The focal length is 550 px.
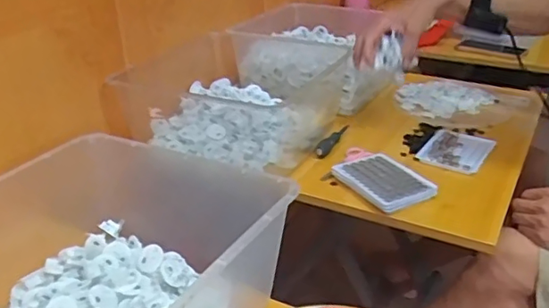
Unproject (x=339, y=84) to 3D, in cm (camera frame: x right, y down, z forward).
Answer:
(11.6, -12.4, 98.9)

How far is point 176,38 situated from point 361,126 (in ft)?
1.276

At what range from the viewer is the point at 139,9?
894mm

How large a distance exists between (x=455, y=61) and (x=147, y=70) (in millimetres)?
800

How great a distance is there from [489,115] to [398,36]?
281 millimetres

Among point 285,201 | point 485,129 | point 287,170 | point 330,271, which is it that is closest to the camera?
point 285,201

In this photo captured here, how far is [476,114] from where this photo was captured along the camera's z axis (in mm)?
1017

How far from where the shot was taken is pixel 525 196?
31.26 inches

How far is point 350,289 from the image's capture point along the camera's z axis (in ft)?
3.617

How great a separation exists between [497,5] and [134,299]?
69.3cm

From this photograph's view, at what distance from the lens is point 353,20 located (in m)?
1.159

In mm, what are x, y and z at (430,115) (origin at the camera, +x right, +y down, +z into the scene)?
(286, -70, 1016)

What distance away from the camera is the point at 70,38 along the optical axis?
76.8cm

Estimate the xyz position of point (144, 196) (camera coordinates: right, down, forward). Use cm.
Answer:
(-16.6, 5.5, 70.5)

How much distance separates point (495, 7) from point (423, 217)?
1.203ft

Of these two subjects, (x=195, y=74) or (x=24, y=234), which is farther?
(x=195, y=74)

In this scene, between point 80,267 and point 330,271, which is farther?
point 330,271

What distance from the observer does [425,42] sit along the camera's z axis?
55.41 inches

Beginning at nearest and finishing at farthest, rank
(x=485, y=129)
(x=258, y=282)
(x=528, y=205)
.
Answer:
1. (x=258, y=282)
2. (x=528, y=205)
3. (x=485, y=129)

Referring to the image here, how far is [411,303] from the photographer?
1.313 metres

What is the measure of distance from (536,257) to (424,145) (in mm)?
248

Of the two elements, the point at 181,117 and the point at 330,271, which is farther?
the point at 330,271

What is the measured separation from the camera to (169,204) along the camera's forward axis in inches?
27.90
